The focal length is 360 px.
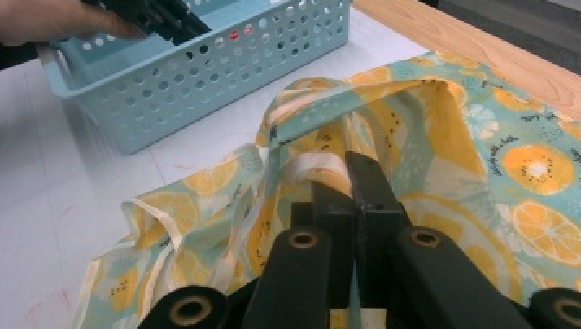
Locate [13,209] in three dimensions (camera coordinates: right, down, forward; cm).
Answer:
(-24.0, 3.9, 32.0)

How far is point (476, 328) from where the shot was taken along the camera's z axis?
0.048m

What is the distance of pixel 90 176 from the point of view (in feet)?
1.088

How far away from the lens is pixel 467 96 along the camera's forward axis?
311 millimetres

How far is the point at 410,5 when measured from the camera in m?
0.473

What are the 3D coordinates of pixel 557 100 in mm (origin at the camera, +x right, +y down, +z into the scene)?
(259, -63, 327)

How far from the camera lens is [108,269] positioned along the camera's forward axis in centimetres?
25.5

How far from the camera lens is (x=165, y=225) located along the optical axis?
260 mm

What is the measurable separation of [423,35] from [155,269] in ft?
1.277

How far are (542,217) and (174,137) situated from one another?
1.026 ft

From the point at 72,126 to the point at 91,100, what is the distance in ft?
0.411

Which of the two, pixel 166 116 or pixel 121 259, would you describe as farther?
pixel 166 116

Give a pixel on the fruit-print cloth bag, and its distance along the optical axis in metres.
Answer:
(537, 181), 0.250 metres

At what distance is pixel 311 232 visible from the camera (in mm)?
74

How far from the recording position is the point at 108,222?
11.65 inches

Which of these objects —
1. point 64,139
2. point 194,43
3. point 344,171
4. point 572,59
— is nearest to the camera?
point 344,171

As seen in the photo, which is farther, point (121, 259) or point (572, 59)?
point (572, 59)

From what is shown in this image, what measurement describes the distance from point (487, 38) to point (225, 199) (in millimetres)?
357
